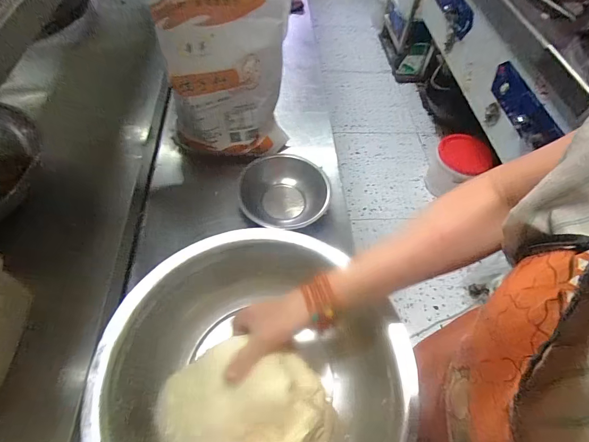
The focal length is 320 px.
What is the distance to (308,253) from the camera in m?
0.512

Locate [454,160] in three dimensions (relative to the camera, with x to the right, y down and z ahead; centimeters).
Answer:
(77.3, -29.5, 154.6)

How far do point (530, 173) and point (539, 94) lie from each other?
3.500 feet

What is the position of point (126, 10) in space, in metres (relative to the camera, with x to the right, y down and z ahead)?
(-0.502, -0.627, 0.954)

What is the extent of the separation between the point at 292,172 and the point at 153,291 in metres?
0.367

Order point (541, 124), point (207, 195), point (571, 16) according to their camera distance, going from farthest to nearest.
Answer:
point (571, 16), point (541, 124), point (207, 195)

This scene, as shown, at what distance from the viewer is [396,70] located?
2.240 metres

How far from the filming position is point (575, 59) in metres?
0.952

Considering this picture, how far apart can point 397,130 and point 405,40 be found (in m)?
0.707

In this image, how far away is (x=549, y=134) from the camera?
3.491ft

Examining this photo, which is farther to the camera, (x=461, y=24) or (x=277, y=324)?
(x=461, y=24)

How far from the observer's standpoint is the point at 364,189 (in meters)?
1.678

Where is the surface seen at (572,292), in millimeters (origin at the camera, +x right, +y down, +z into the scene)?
(154, 40, 176)

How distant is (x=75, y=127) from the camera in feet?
2.500

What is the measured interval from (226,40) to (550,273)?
1.820 feet

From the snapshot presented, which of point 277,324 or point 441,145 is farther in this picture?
point 441,145

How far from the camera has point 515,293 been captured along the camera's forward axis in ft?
0.705

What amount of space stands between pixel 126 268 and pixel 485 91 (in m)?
1.586

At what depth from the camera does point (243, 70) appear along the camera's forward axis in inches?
22.96

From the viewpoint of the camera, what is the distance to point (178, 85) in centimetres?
55.8

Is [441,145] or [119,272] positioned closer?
[119,272]

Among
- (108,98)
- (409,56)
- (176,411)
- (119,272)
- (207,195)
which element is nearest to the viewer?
(176,411)

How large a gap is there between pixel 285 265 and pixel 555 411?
38.5cm
